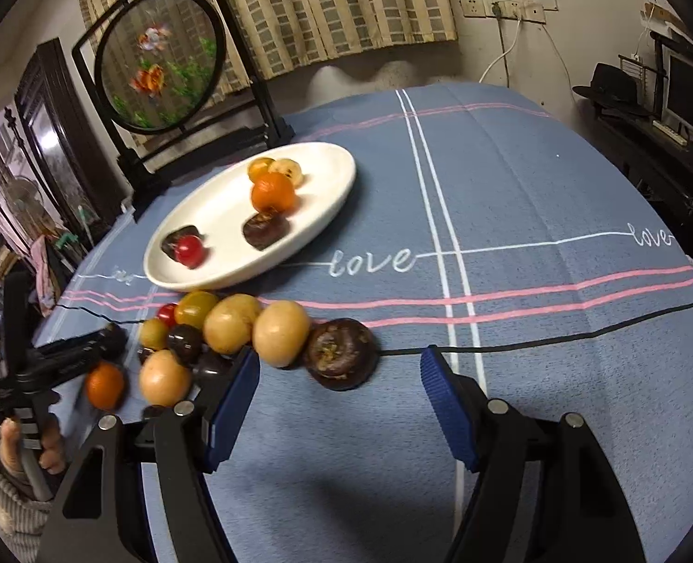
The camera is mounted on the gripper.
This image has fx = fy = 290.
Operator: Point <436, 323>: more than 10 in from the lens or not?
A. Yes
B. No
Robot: B. No
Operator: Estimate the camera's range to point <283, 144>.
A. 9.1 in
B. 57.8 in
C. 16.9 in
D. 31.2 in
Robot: C. 16.9 in
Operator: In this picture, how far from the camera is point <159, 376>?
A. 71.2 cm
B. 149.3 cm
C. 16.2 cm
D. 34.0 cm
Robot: C. 16.2 cm
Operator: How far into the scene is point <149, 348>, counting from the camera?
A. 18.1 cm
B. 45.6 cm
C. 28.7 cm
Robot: A. 18.1 cm
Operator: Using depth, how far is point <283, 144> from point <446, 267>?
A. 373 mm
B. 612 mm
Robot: A. 373 mm
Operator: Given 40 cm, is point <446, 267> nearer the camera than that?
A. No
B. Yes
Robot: B. Yes
